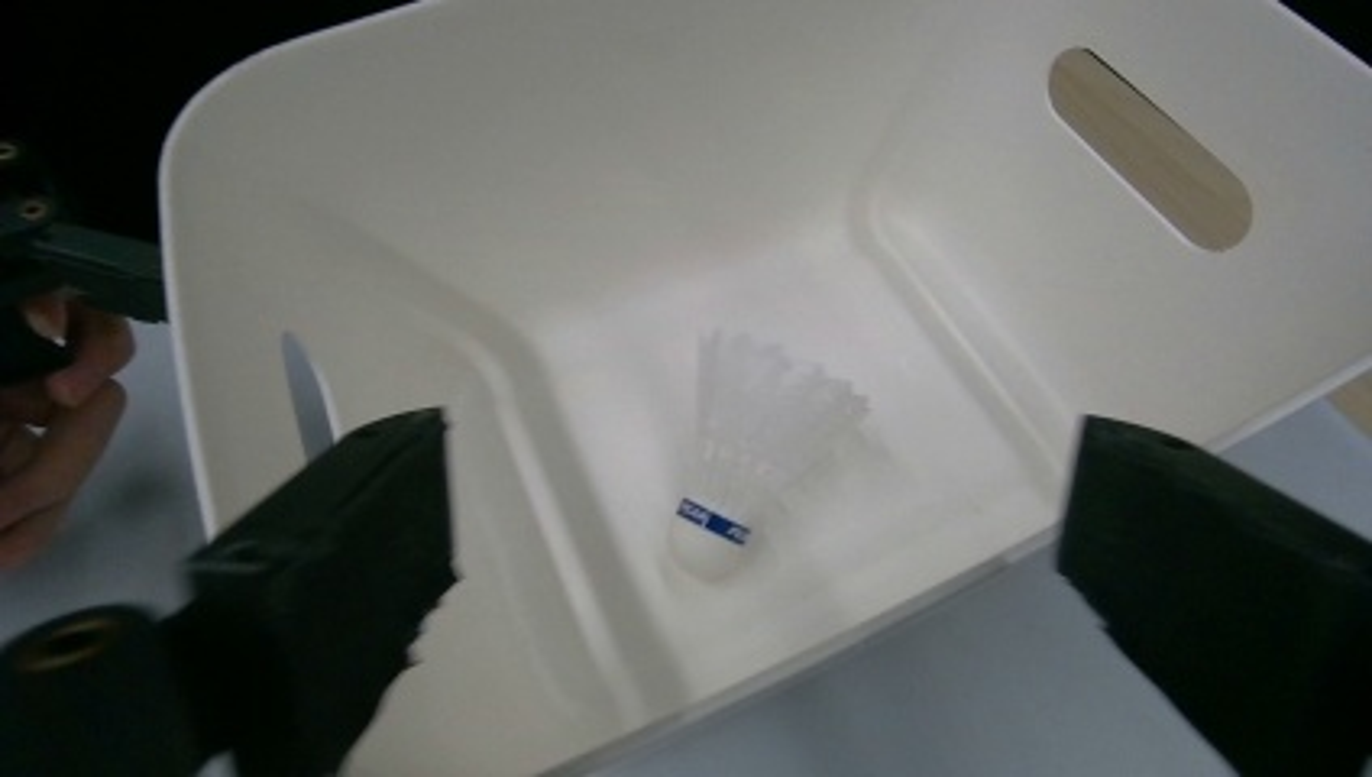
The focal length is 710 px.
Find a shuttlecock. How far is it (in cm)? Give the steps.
Location: (745, 464)
Edge pixels: (754, 556), (786, 357)
Size in pixels = √((786 − 754)² + (556 − 357)²) = 202 px
Real size ≈ 8.4 cm
Distance from the camera = focal length × real size / size in pixels = 710 × 8.4 / 202 = 29.5 cm
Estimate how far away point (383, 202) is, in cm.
21.3
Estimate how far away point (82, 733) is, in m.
0.047
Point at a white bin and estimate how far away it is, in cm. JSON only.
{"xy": [535, 195], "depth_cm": 24.2}
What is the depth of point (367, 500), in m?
0.069
